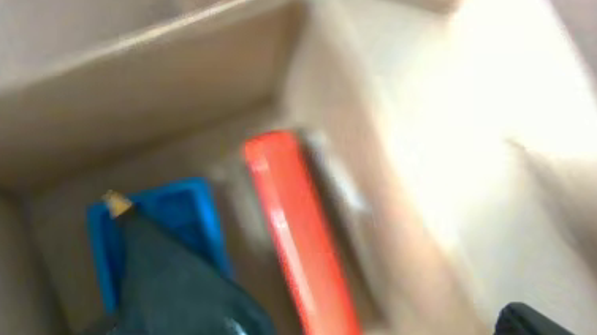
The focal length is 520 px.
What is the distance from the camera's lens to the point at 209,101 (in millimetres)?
226

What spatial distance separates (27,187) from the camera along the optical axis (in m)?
0.228

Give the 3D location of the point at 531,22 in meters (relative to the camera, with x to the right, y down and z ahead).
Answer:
(0.119, -0.074, 0.255)

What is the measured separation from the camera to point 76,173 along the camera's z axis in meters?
0.240

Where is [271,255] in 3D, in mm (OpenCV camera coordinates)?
(-13, 42, 248)

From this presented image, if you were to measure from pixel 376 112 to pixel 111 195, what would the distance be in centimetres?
14.0

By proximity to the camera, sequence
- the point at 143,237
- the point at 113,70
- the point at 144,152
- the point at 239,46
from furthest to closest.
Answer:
the point at 144,152 → the point at 143,237 → the point at 239,46 → the point at 113,70

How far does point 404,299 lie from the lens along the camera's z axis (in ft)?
0.698

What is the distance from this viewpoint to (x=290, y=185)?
218 mm

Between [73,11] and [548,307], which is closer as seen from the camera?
[548,307]

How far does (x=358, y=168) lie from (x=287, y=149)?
0.115 feet

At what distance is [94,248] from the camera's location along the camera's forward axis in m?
0.217

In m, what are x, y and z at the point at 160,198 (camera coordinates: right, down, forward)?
(-0.060, 0.013, 0.228)

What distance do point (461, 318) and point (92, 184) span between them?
173mm

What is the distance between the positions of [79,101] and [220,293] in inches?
3.42

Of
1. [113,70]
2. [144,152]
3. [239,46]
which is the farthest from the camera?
[144,152]

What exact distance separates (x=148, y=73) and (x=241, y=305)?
0.093m

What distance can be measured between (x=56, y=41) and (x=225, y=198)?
0.117 metres

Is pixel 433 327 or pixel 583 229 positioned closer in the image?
pixel 433 327

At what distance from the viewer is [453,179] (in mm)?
181

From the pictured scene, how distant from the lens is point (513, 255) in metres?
0.189

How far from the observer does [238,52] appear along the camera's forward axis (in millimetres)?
192
